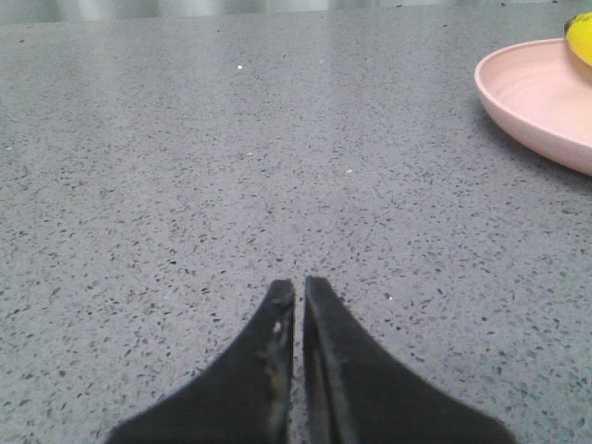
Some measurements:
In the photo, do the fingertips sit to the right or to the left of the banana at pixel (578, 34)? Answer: Left.
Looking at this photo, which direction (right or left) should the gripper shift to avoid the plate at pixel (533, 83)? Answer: Left.
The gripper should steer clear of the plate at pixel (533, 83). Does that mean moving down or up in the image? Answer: Down.
